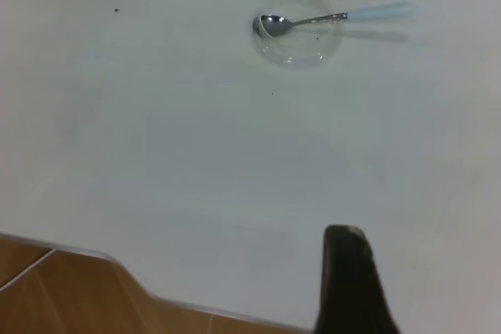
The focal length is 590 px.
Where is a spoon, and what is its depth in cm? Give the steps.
Position in the image: (276, 25)
Edges: (253, 27), (411, 13)
Size in pixels = √((411 - 253)² + (27 - 13)²) = 159 px
Real size ≈ 15.5 cm
Depth = focal length · real size / size in pixels = 590 · 15.5 / 159 = 57.5 cm
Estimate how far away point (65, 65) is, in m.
0.58
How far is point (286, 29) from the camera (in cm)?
58.5
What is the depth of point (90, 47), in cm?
58.6
